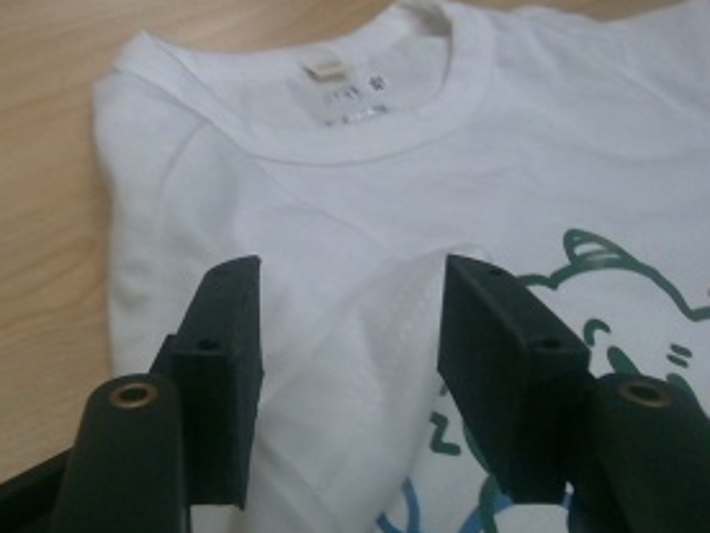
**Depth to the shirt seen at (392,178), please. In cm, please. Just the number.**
19.1

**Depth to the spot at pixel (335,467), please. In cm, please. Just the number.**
9.9

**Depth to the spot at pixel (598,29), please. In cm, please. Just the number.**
25.3

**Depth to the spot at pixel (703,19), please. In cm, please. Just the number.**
26.7

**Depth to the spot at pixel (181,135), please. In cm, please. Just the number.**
16.3

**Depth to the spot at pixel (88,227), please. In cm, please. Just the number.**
15.3

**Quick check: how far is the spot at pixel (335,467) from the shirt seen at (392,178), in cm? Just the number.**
11.4

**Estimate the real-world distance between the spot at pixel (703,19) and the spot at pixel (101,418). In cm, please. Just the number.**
30.4

